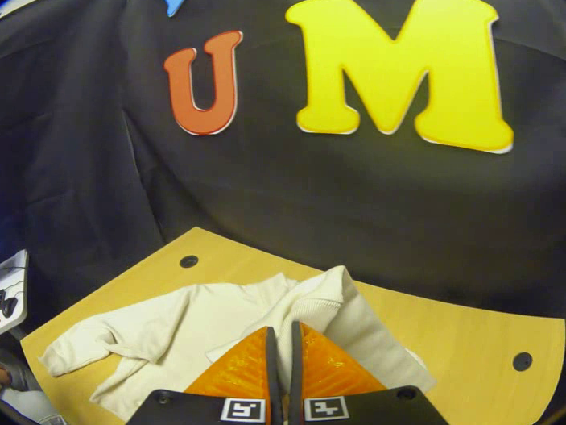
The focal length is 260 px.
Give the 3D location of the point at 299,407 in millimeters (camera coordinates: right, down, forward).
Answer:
(5, 74, 63)

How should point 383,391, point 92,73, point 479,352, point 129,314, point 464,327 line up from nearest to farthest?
point 383,391
point 479,352
point 464,327
point 129,314
point 92,73

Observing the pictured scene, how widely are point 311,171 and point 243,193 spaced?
0.722 feet

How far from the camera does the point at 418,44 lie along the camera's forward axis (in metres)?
0.272

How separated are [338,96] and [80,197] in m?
0.970

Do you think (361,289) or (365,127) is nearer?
(365,127)

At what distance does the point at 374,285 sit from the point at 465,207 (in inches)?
11.38

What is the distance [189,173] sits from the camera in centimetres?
75.5

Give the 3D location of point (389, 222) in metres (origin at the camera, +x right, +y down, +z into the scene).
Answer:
(0.199, 0.022, 0.453)

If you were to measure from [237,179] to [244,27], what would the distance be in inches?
16.91

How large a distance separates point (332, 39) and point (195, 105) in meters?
0.416

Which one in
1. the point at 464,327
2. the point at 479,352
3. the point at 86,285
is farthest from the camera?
the point at 86,285

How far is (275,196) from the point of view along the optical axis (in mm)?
593

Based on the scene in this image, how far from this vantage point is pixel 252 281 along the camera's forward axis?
1.922ft

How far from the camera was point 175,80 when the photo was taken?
60.4 centimetres

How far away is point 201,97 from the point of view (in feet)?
1.922

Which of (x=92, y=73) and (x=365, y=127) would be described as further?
(x=92, y=73)

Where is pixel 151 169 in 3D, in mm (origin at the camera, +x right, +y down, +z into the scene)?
(-485, -180, 852)

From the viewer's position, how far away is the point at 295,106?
0.461 m

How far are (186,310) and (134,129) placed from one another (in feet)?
2.441

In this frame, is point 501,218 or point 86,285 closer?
point 501,218

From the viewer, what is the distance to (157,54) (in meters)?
0.593

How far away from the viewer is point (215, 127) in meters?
0.609
